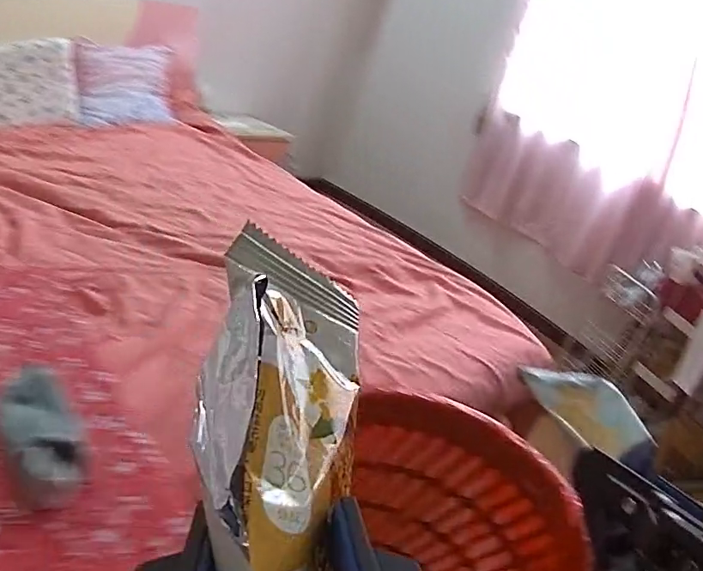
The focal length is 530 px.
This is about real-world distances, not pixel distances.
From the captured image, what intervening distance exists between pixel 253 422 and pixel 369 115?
3.059 meters

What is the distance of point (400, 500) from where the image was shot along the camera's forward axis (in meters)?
0.450

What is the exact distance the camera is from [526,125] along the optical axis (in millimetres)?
2326

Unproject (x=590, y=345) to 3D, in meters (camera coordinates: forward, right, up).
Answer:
(2.228, 1.097, -0.226)

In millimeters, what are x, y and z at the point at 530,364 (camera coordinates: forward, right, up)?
(1154, 413, -165)

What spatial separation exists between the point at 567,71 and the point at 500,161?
57.0 cm

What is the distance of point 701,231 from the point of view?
180.6cm

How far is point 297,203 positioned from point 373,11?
6.280 ft

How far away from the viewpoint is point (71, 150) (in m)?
1.526

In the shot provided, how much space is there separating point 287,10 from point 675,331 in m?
2.320

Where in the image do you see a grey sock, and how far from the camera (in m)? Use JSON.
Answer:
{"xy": [42, 441], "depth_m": 0.235}

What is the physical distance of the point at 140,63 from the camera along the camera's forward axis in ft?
6.456

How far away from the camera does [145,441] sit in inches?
11.55

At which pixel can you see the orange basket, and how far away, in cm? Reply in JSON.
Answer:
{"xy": [463, 519], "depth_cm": 43.0}

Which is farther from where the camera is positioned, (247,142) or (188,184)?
(247,142)

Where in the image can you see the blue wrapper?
(591,407)

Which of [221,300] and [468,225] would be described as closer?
[221,300]

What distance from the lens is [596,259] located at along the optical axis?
6.983 ft

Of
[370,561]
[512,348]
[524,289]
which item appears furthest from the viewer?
[524,289]

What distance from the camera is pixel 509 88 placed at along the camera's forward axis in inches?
93.01
